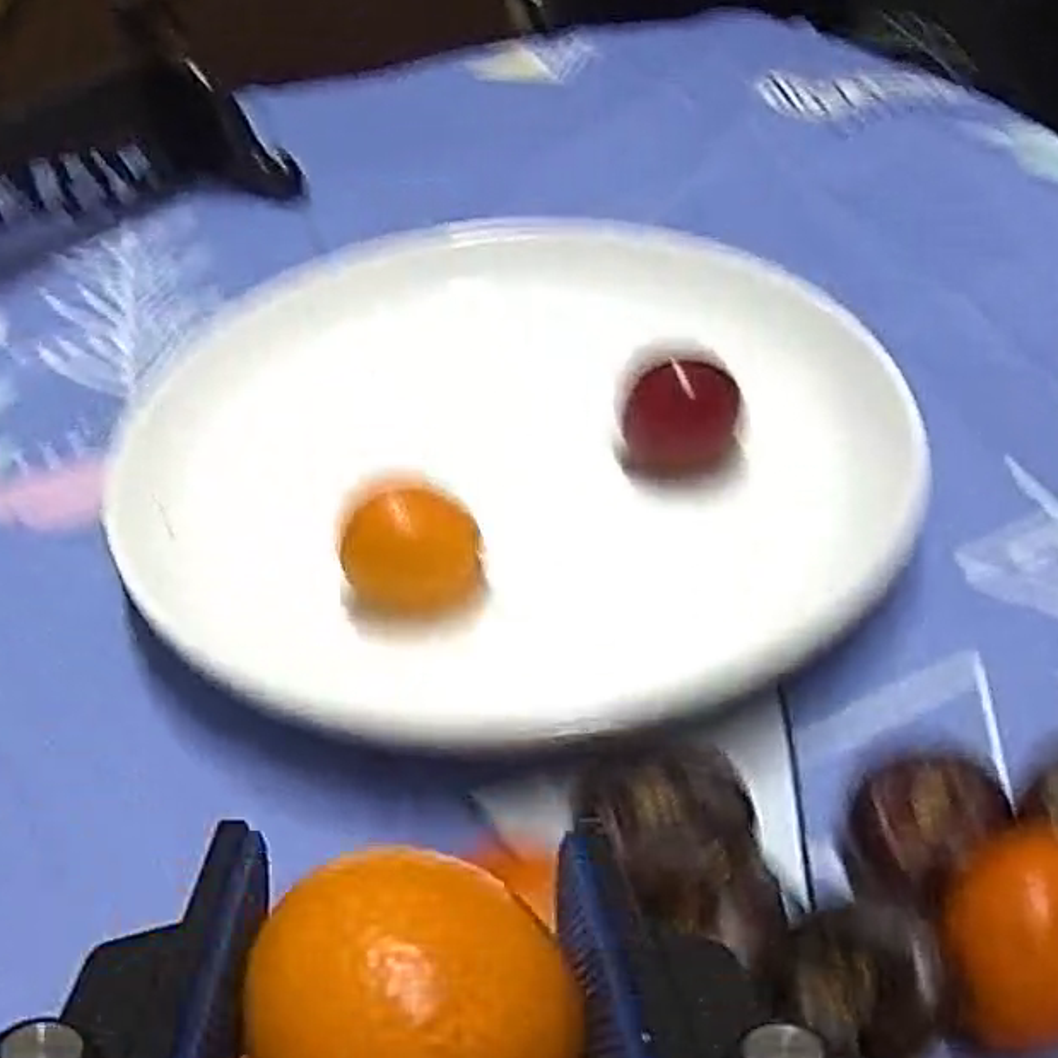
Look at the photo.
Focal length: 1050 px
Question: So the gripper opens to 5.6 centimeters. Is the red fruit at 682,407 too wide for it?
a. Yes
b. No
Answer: b.

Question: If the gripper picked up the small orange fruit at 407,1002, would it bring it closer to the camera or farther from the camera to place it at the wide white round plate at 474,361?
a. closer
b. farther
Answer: b.

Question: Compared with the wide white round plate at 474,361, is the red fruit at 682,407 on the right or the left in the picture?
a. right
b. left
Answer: a.

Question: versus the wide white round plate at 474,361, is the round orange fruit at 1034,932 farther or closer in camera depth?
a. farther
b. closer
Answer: b.

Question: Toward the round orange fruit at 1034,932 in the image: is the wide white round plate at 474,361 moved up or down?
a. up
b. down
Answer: b.

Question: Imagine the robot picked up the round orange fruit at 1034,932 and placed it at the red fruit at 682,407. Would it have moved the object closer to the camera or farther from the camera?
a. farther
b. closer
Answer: a.

